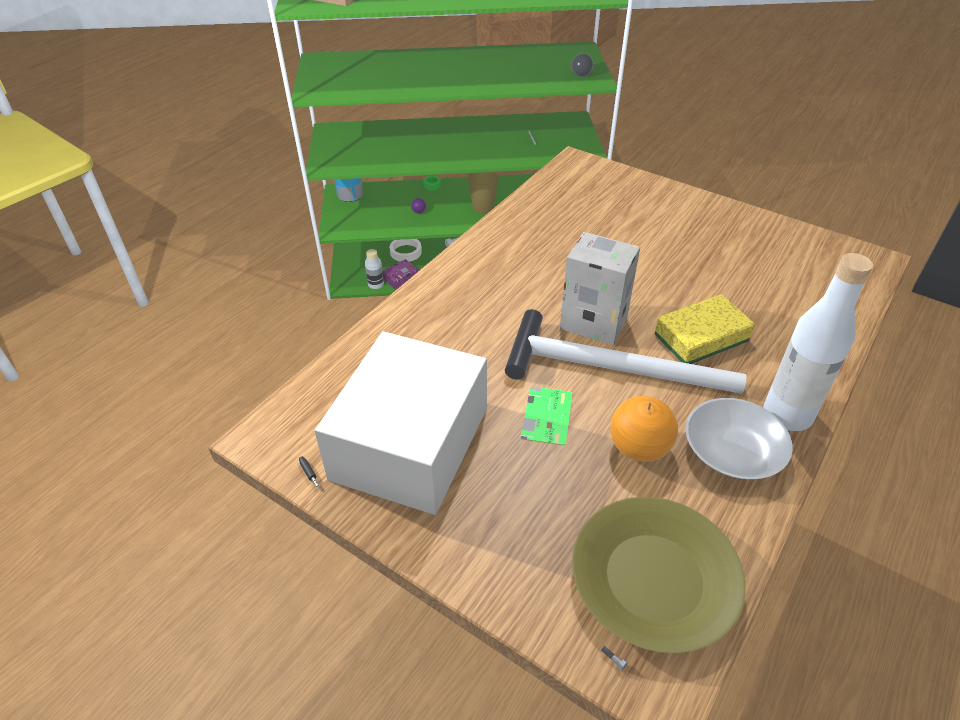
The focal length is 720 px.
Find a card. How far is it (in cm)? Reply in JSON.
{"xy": [547, 415], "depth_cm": 88.9}
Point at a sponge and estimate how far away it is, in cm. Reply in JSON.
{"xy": [704, 329], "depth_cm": 95.1}
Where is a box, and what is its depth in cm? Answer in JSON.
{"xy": [598, 287], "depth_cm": 92.2}
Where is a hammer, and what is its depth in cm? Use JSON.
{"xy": [611, 359], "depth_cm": 92.7}
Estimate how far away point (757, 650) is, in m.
1.369
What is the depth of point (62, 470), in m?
1.671
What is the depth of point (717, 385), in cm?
90.5
